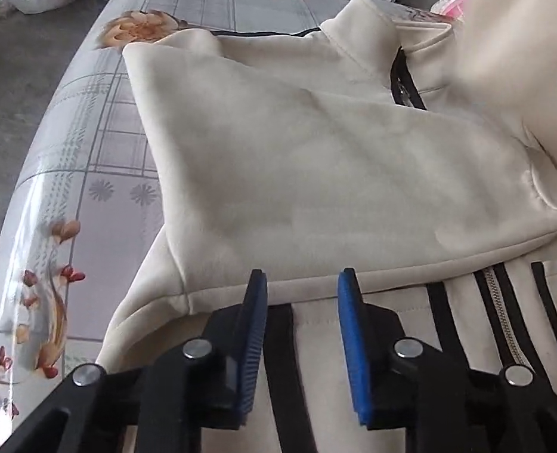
The image puts the spot at (x=385, y=58) at a depth of thirty-two centimetres.
From where the picture was taken, the spot at (x=48, y=30) is about ninety-two centimetres away.
As far as I can tell, the spot at (x=386, y=291) is twenty centimetres from the camera.
